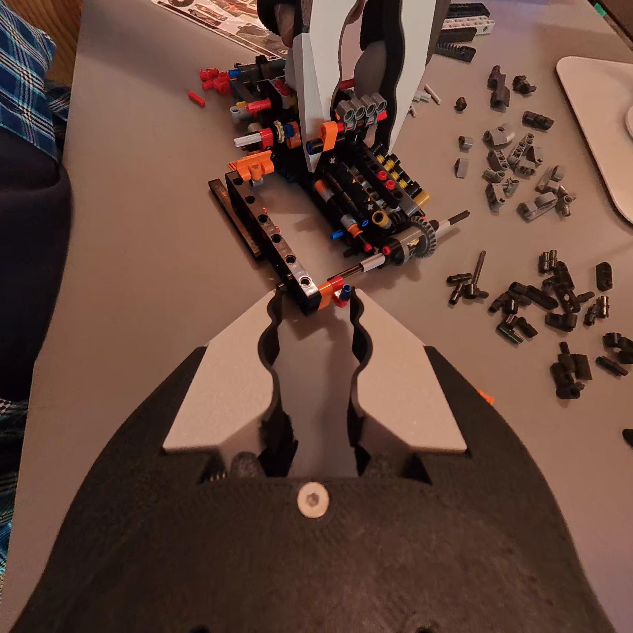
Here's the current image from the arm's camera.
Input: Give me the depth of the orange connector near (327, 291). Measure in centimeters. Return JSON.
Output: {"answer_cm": 15.1}
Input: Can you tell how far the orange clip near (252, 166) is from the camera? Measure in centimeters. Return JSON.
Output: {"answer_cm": 17.0}
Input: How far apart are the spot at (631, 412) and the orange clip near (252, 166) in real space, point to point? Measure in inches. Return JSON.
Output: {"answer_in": 11.1}
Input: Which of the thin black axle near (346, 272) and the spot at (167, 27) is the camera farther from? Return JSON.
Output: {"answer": "spot at (167, 27)"}
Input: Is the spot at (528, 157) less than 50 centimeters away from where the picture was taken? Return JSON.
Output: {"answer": true}
